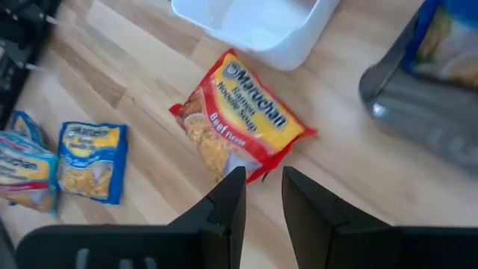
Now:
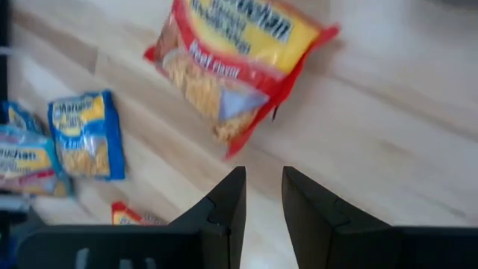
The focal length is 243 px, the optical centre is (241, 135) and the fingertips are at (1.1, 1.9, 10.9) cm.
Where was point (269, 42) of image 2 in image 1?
[269, 128]
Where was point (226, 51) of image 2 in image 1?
[238, 126]
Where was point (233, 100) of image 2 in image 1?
[236, 162]
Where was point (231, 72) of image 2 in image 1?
[239, 141]
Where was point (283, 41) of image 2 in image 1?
[279, 129]
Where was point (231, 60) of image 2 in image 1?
[240, 133]
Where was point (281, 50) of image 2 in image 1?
[277, 135]
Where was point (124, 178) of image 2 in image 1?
[118, 204]
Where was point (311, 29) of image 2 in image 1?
[299, 127]
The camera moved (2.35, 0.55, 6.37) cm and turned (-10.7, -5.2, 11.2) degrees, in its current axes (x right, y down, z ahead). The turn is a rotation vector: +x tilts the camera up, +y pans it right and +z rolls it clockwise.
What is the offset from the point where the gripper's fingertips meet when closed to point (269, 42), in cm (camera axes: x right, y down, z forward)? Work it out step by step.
In image 1: (269, 128)
Lens distortion: small
With the camera's turn undone = (269, 128) rotated by (10.7, 5.2, -11.2) degrees = (286, 74)
Shift in y = 74 − 42 = 32 px
Pixels from centre = 74 − 135 = -61 px
Depth = (focal length × move down − pixels from centre × move ahead) / shift = (243 × 0.55 − (-61) × 6.37) / 32 = (133.65 − (-388.57)) / 32 = 522.22 / 32 = 16.3 cm
Right of the camera = (x − centre x) × depth / focal length = (269 − 241) × 16.3 / 243 = 1.9 cm
Down from the camera = (y − centre y) × depth / focal length = (42 − 135) × 16.3 / 243 = -6.2 cm
Offset = (right, down, depth) − fingertips = (1.9, -6.2, 16.3) − (1.1, 1.9, 10.9) = (0.8, -8.1, 5.4) cm
Between the fingers? no
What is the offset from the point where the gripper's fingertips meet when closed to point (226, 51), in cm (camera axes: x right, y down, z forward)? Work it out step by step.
In image 1: (238, 126)
Lens distortion: small
With the camera's turn undone = (238, 126) rotated by (10.7, 5.2, -11.2) degrees = (254, 78)
Shift in x = 254 − 226 = 28 px
Pixels from centre = 254 − 241 = 13 px
Depth = (focal length × move right − pixels from centre × move ahead) / shift = (243 × 2.35 − 13 × 6.37) / 28 = (571.05 − 82.81) / 28 = 488.24 / 28 = 17.4 cm
Right of the camera = (x − centre x) × depth / focal length = (226 − 241) × 17.4 / 243 = -1.1 cm
Down from the camera = (y − centre y) × depth / focal length = (51 − 135) × 17.4 / 243 = -6.0 cm
Offset = (right, down, depth) − fingertips = (-1.1, -6.0, 17.4) − (1.1, 1.9, 10.9) = (-2.2, -7.9, 6.5) cm
Between the fingers? no
